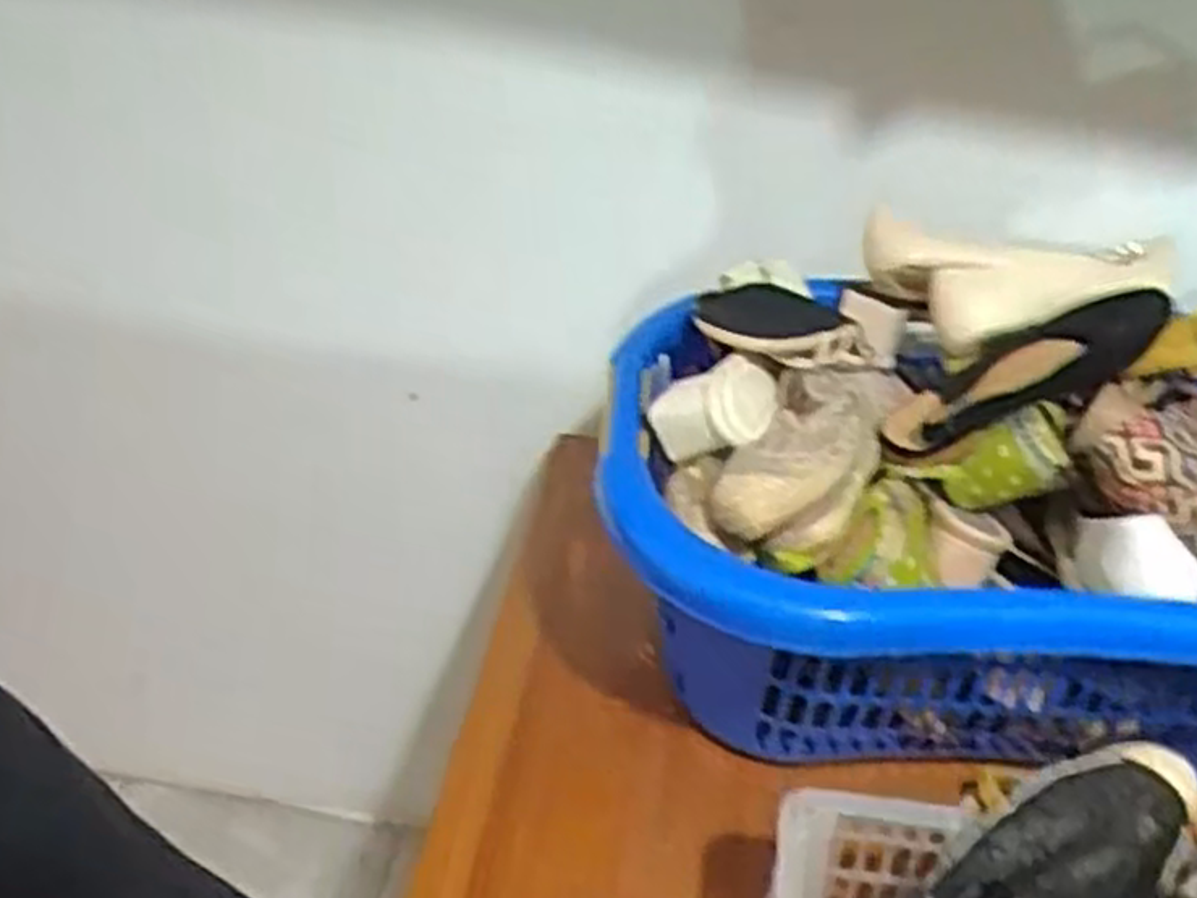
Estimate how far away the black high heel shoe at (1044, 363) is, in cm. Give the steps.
Opposite edges: (881, 429), (1171, 315)
True size parallel to the image plane ≈ 22.9 cm
Apparent size = √((1171 − 881)² + (429 − 315)²) = 312 px
Focal length ≈ 1150 px
Depth = focal length × true size ÷ apparent size = 1150 × 22.9 ÷ 312 = 84.4 cm
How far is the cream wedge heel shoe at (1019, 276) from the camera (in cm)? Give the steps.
Opposite edges: (863, 262), (1172, 296)
True size parallel to the image plane ≈ 24.3 cm
Apparent size = √((1172 − 863)² + (296 − 262)²) = 311 px
Depth = focal length × true size ÷ apparent size = 1150 × 24.3 ÷ 311 = 89.9 cm
